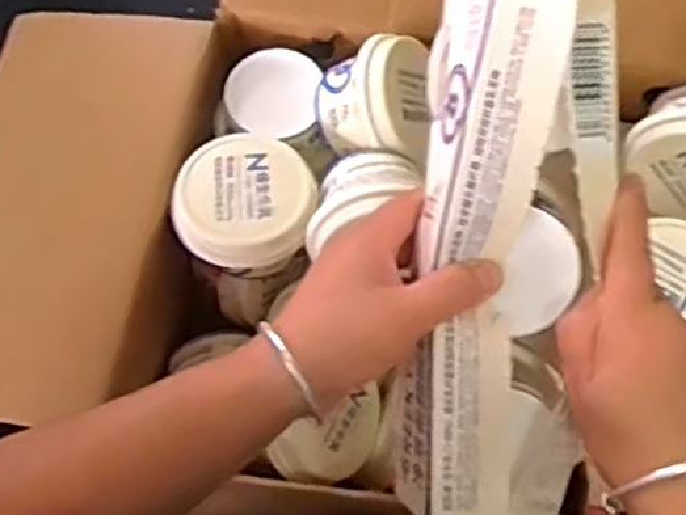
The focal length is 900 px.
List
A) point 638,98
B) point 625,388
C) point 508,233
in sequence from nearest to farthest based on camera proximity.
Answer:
point 625,388
point 508,233
point 638,98

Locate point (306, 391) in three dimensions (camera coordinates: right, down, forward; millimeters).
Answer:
(-16, 61, 417)

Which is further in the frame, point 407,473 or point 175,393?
point 407,473

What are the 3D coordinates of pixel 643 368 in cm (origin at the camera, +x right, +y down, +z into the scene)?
(13.0, 4.8, 38.8)

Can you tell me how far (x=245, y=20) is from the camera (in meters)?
0.589

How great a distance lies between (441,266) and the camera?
0.434 metres

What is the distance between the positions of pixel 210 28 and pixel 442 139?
21.4cm

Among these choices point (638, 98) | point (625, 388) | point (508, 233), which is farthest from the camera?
point (638, 98)

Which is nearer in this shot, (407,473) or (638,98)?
(407,473)

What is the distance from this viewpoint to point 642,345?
0.391 metres

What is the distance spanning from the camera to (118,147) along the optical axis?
555 mm

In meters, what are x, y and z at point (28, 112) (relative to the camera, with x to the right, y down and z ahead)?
(-0.196, -0.091, 0.567)

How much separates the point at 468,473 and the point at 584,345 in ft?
0.312

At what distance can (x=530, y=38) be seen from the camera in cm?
40.6

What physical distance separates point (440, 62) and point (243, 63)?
0.599 feet

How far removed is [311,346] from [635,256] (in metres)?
0.154

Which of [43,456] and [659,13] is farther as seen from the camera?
[659,13]

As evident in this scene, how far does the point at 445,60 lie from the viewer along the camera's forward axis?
0.447 metres

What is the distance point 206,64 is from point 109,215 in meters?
0.117

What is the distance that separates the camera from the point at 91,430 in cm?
40.3

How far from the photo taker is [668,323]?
0.397m

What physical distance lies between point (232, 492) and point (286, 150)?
0.204 meters

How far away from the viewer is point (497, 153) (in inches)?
16.46
